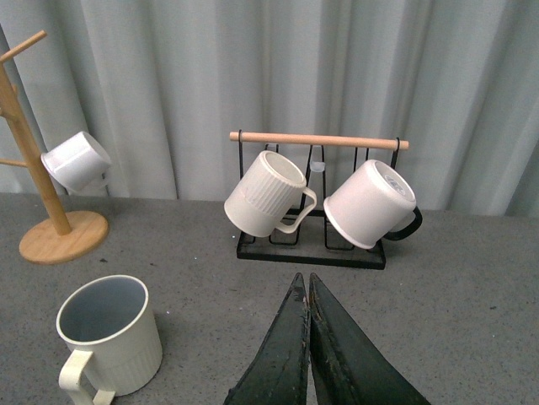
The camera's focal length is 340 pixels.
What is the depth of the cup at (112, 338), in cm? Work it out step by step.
Actual size ≈ 8.7 cm
Opposite edges: (65, 341), (158, 337)
Apparent size = sqrt((158 - 65)^2 + (341 - 337)^2) = 93 px
Depth = focal length * actual size / apparent size = 340 * 8.7 / 93 = 31.8 cm
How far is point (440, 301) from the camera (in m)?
0.448
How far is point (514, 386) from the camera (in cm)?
35.0
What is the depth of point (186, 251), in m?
0.531
